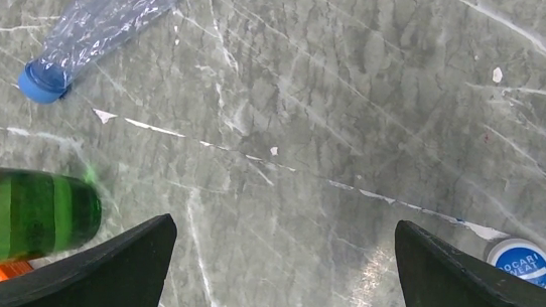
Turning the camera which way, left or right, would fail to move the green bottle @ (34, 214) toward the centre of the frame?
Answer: right
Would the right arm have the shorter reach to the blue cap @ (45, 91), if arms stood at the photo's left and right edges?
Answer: no
